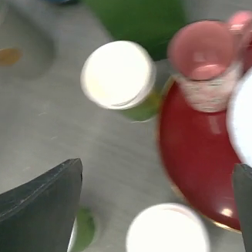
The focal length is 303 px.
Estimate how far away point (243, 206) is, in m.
0.133
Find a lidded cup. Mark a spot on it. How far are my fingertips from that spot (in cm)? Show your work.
Where the fingertips would meet: at (155, 171), depth ~ 14.9 cm
Lidded cup: at (168, 246), depth ~ 32.1 cm
Forward = object depth - fingertip depth = 32.1 - 14.9 = 17.2 cm
Right of the fingertips ~ 1.0 cm
Down from the fingertips ~ 10.2 cm
Total distance = sqrt(forward**2 + right**2 + down**2) = sqrt(17.2**2 + 1.0**2 + 10.2**2) = 20.0 cm
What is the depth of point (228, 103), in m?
0.445
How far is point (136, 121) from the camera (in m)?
0.497
